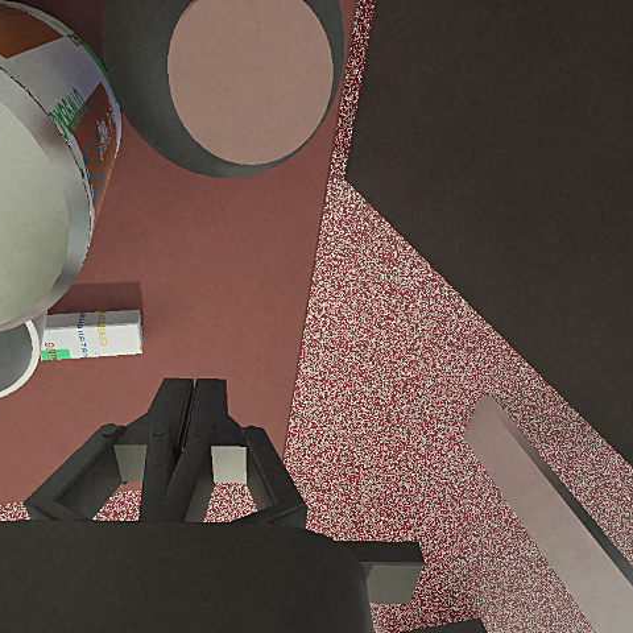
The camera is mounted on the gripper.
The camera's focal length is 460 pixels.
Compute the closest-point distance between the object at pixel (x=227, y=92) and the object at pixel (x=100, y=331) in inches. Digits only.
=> 4.1
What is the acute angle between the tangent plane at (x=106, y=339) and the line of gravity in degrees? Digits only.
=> 90
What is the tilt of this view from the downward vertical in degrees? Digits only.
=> 38
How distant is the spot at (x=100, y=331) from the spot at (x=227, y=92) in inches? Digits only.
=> 7.1
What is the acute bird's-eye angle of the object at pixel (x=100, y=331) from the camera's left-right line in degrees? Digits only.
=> 7
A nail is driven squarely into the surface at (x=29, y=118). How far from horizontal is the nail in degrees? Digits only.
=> 45
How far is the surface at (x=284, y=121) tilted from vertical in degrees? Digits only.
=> 90
